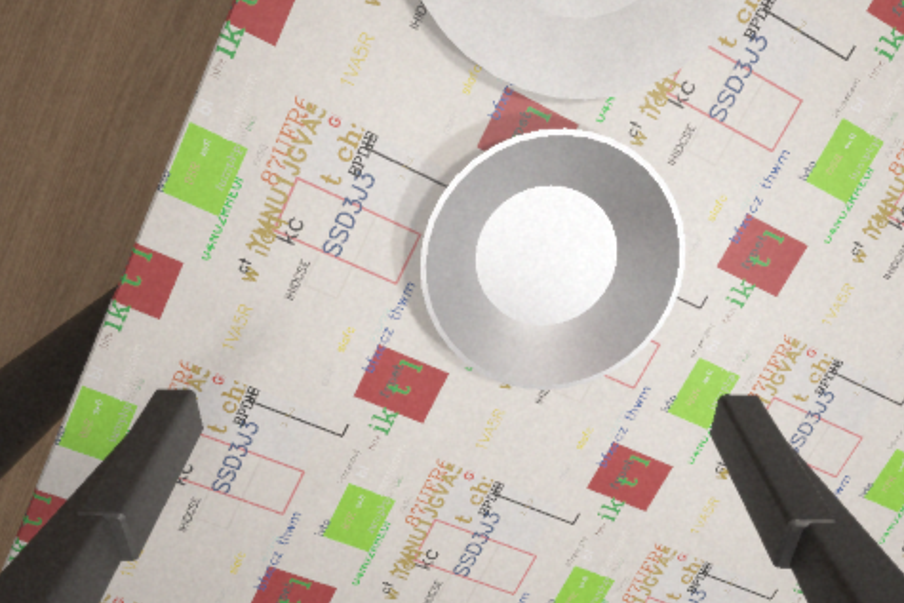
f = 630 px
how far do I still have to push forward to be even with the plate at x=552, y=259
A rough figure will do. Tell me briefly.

25 centimetres along the approach axis.

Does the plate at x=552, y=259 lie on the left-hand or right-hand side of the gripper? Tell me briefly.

Looks like right.

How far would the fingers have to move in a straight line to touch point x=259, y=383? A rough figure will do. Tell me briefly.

Approximately 30 centimetres.

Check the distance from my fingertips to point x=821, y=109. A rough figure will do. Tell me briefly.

36 centimetres.

